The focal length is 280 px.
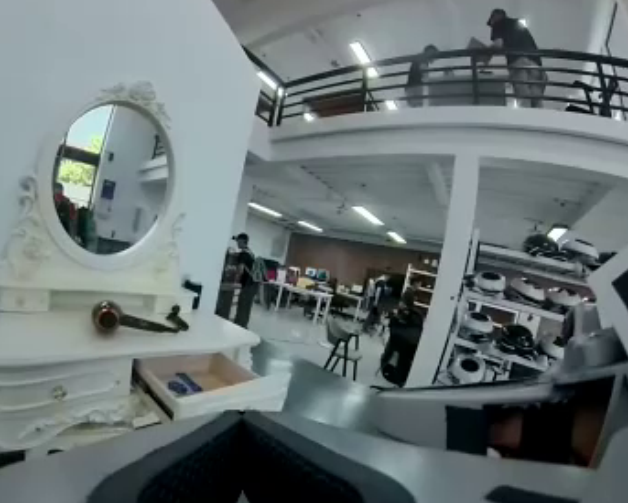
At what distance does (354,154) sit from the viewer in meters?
3.01

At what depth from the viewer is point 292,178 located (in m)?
4.55

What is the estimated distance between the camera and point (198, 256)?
1193mm

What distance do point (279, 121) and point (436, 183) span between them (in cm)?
223.2

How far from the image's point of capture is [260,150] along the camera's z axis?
3510 mm

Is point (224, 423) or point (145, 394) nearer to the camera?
point (224, 423)

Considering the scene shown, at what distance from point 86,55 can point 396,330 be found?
3242 mm

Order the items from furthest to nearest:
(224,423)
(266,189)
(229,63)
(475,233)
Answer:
(266,189) → (475,233) → (229,63) → (224,423)

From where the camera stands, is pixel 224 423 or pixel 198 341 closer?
pixel 224 423

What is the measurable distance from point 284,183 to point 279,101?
143.4 cm

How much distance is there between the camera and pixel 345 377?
2872mm

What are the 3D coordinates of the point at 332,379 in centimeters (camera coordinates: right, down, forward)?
(23.0, 130.2, 272.1)

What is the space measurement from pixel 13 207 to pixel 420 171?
12.913ft

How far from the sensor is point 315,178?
4.55 metres

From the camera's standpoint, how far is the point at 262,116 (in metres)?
3.71

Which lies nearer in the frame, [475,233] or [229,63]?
[229,63]

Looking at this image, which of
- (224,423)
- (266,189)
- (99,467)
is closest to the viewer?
(99,467)

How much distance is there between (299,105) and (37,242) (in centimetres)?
369.9

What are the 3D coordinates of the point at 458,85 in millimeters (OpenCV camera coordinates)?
(1627, -1776, 2788)

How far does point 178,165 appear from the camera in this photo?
39.46 inches

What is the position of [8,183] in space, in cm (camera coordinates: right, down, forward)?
(-87.9, -23.7, 50.0)

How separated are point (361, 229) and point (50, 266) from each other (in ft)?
18.48

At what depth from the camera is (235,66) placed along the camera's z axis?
124.2cm
